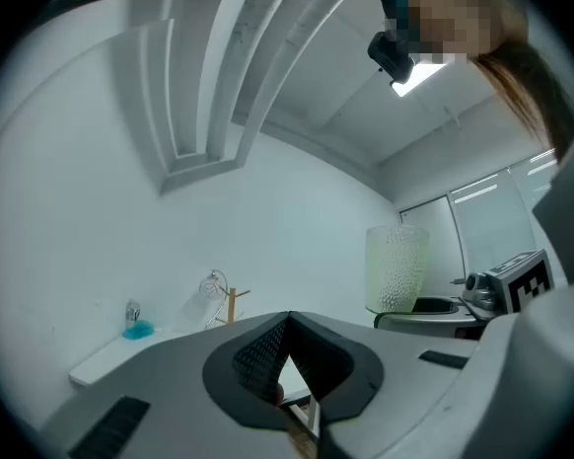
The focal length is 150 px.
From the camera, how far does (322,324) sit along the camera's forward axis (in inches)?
3.24

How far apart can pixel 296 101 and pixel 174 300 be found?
249.0cm

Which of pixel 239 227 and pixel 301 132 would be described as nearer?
pixel 239 227

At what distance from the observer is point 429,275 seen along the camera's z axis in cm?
176.9

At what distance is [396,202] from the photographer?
2400 millimetres

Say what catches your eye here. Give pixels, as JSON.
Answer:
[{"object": "ceiling light", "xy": [417, 76]}]

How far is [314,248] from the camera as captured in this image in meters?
1.270

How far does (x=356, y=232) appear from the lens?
1.613m

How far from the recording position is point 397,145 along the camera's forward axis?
218.1 centimetres

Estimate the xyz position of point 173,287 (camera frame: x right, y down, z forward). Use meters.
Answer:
(-0.675, 0.336, 0.726)

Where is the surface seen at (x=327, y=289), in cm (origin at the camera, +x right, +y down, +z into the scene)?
(35.8, 52.9, 122.1)

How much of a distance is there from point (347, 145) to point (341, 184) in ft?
3.948

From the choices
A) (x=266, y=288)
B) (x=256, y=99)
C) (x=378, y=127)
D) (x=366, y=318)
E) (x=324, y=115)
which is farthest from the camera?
(x=378, y=127)

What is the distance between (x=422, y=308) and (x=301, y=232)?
3.646ft

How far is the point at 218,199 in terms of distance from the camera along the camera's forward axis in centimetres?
100.3

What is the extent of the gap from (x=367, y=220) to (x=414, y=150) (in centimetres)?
194.6

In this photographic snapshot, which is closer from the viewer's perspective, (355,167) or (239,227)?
(239,227)

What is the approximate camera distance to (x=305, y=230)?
1.277 meters
